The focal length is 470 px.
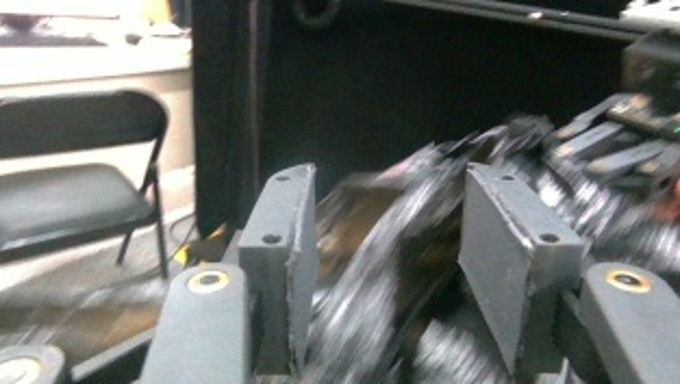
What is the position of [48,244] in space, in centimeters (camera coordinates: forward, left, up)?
(116.0, 71.1, -12.7)

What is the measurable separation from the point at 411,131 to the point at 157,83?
3.224 feet

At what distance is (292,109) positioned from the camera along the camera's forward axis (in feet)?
5.684

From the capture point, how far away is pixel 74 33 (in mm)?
1716

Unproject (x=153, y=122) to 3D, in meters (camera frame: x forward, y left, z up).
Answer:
(1.227, 0.487, 0.182)

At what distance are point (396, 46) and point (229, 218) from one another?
905mm

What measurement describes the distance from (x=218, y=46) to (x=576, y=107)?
1080 mm

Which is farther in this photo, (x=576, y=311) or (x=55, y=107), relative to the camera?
(x=55, y=107)

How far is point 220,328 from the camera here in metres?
0.061

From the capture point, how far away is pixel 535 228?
8.2 cm

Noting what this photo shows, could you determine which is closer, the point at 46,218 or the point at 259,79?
the point at 46,218

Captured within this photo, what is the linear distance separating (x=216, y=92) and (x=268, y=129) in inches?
11.96

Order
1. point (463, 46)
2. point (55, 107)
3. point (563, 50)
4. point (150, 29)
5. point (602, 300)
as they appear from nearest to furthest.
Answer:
point (602, 300), point (55, 107), point (563, 50), point (463, 46), point (150, 29)

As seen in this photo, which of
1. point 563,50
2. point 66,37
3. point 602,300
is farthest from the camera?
point 66,37

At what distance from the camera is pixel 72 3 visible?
1726 mm

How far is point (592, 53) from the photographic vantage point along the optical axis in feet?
3.607

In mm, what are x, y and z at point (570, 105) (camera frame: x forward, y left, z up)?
(1163, -578, 219)

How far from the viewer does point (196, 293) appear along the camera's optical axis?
2.73 inches

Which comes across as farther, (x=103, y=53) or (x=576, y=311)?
(x=103, y=53)

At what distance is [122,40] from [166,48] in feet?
0.562

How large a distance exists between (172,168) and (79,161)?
0.452 m

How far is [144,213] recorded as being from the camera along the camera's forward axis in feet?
4.342

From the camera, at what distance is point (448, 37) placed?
130.8 cm
